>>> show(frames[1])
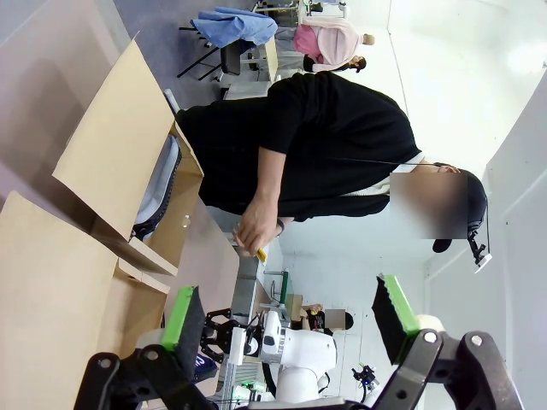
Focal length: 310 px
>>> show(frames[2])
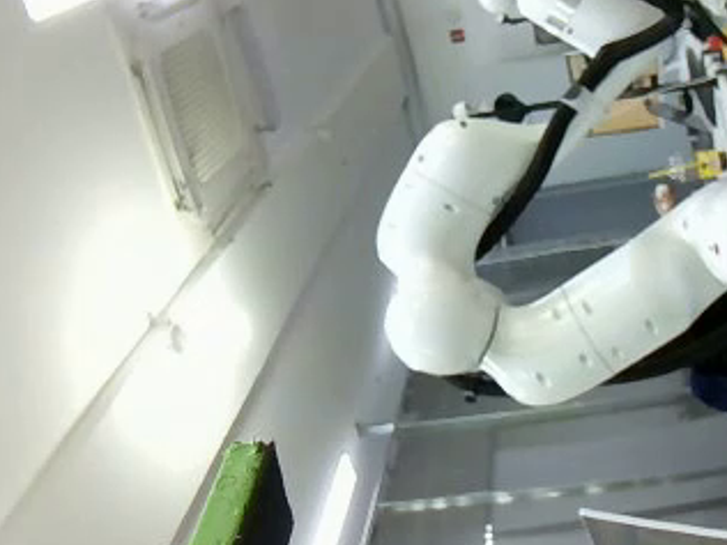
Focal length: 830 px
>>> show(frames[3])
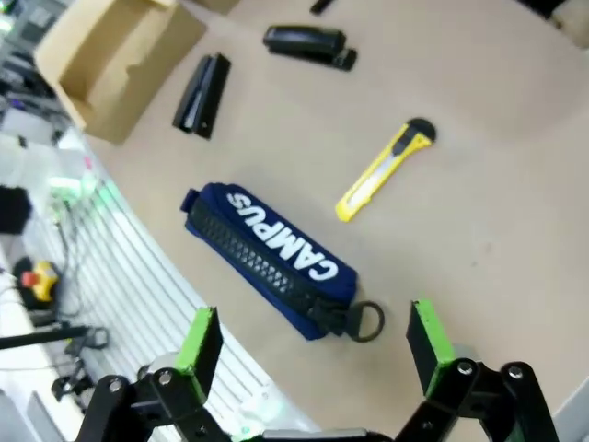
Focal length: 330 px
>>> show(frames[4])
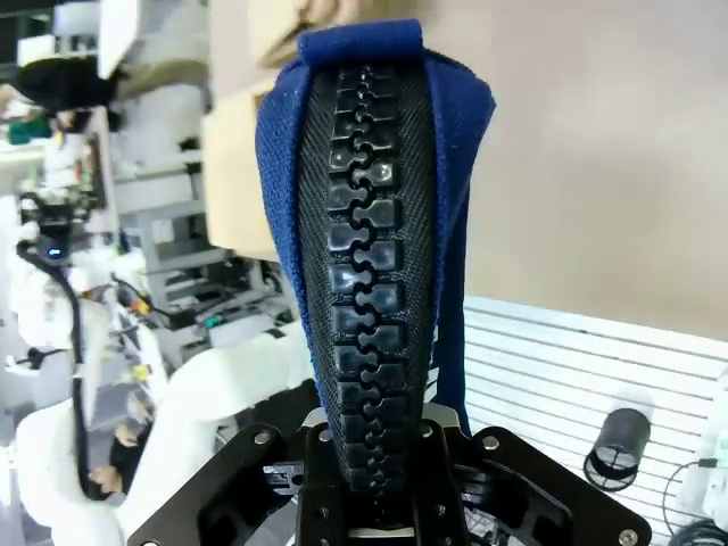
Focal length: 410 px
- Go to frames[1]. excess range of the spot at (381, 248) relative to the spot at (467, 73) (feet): 3.7
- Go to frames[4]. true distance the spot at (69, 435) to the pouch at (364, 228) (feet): 2.3
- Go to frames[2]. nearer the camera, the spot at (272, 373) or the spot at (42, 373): spot at (42, 373)
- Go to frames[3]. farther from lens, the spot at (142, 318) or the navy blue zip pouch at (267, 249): spot at (142, 318)
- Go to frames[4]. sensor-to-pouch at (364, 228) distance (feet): 0.2
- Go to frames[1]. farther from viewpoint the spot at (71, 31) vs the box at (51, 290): spot at (71, 31)
